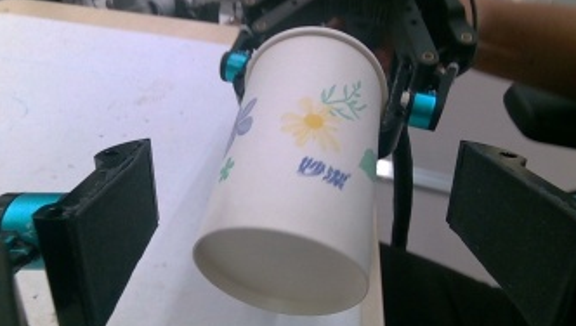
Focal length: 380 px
Are the camera and the spot at [30, 9] separated by more than 10 inches? Yes or no? -> yes
Check whether the distance from the camera to the spot at [113, 2] exceeds 39 inches. Yes or no? -> yes
What's the distance from my viewpoint to the spot at [332, 143] in inches? Leave out the unit. -> 4
Where along the depth axis is the spot at [571, 54], counting from the camera in inches? Leave out the unit. -> 11
What's the distance to the spot at [358, 285] from the camera position in inches? Leave out the unit. -> 4
Can you tell how far the spot at [143, 241] is from the camera in inches? Leave out the unit. -> 4
Where along the depth axis is the spot at [196, 290], counting from the camera in inches? Leave out the unit. -> 9
